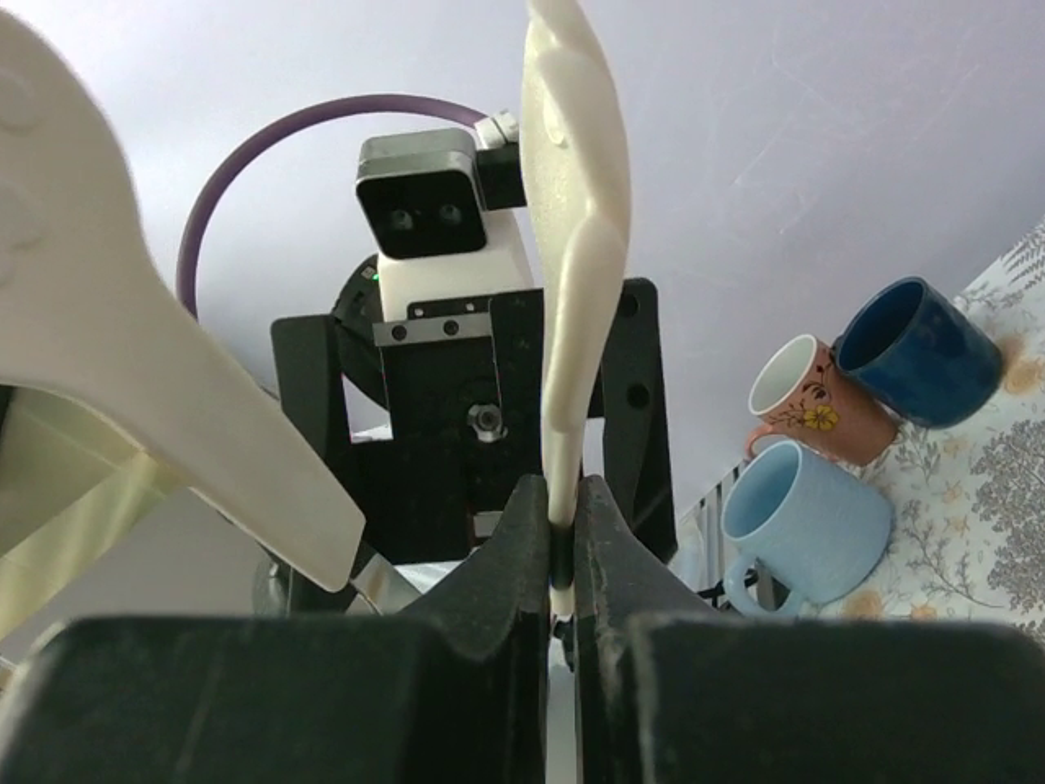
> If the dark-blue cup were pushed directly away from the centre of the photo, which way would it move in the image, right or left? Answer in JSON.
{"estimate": "right"}
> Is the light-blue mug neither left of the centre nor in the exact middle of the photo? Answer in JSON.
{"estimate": "yes"}
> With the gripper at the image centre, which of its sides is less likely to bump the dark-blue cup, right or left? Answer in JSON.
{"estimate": "left"}
